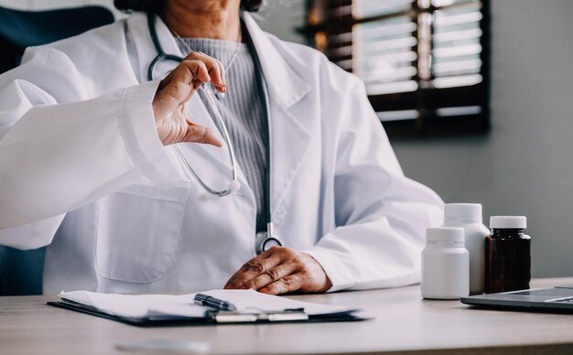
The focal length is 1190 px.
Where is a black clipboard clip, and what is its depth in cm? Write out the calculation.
Pixel: (257, 316)
Edge pixels: (207, 317), (308, 316)
Apparent span = sqrt((308 - 207)^2 + (317 - 316)^2) = 101 px
True span ≈ 8.8 cm
Distance = focal length * true span / apparent span = 1190 * 8.8 / 101 = 103.7 cm
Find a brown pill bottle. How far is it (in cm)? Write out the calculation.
Pixel: (507, 254)
Edge pixels: (505, 291), (509, 216)
Apparent span = sqrt((509 - 505)^2 + (291 - 216)^2) = 75 px
True span ≈ 8.0 cm
Distance = focal length * true span / apparent span = 1190 * 8.0 / 75 = 126.9 cm
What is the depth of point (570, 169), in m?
1.904
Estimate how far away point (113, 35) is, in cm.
166.3
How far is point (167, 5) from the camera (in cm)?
173.7
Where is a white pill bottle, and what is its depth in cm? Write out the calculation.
Pixel: (471, 239)
Edge pixels: (461, 203), (482, 293)
Apparent span = sqrt((482 - 461)^2 + (293 - 203)^2) = 92 px
True span ≈ 10.0 cm
Distance = focal length * true span / apparent span = 1190 * 10.0 / 92 = 129.3 cm
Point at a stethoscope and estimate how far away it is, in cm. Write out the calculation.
Pixel: (233, 185)
Edge pixels: (151, 11), (279, 245)
Apparent span = sqrt((279 - 151)^2 + (245 - 11)^2) = 267 px
True span ≈ 35.8 cm
Distance = focal length * true span / apparent span = 1190 * 35.8 / 267 = 159.6 cm
